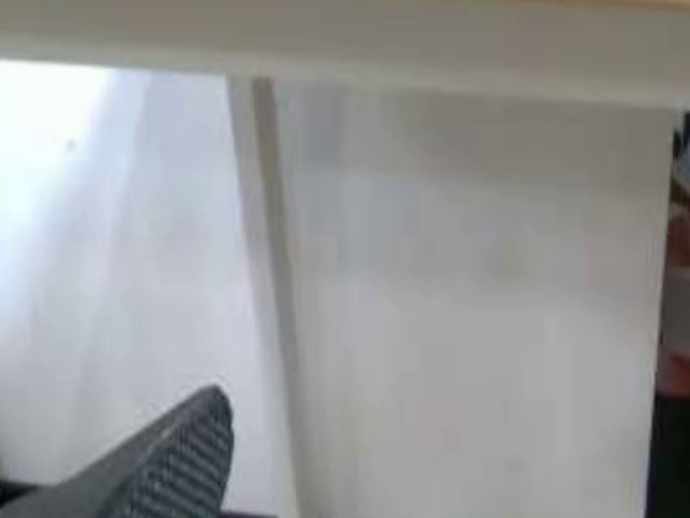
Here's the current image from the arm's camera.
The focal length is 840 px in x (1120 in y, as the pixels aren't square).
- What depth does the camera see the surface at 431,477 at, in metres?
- It's 1.071 metres away.
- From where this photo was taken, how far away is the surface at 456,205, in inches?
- About 37.5 inches from the camera.
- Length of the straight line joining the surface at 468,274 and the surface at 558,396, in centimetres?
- That's roughly 16.0 centimetres.
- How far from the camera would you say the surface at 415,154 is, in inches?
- 37.3 inches.
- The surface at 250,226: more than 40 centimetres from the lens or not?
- Yep.
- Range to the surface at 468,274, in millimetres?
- 972 millimetres from the camera.
